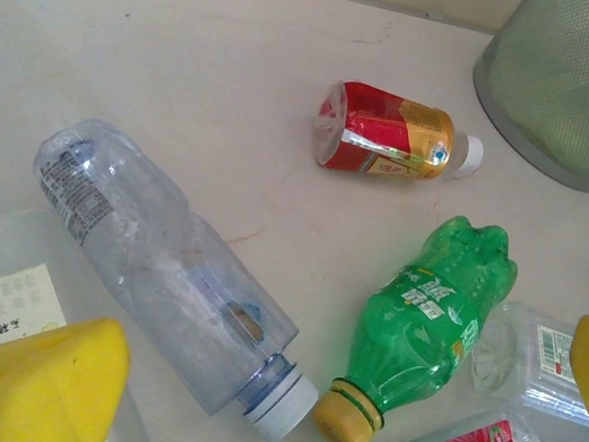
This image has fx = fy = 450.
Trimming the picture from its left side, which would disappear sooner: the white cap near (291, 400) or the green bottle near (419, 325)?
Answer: the white cap
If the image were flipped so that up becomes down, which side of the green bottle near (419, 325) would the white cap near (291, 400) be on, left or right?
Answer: left
